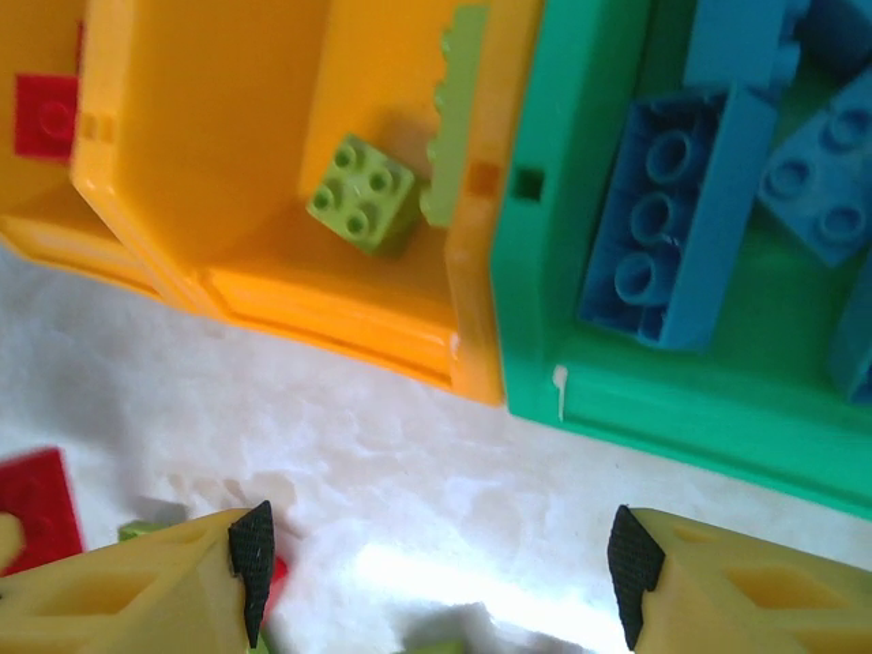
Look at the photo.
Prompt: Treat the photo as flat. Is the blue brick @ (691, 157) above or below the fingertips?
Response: Above.

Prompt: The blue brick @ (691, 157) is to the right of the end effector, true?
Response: Yes.

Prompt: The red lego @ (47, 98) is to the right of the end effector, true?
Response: No.

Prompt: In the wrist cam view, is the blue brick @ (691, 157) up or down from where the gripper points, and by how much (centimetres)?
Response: Up 5.4 centimetres.

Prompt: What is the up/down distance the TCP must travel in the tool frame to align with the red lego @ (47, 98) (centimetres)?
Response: Up 6.5 centimetres.

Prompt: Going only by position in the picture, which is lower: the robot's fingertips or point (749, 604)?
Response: Point (749, 604).

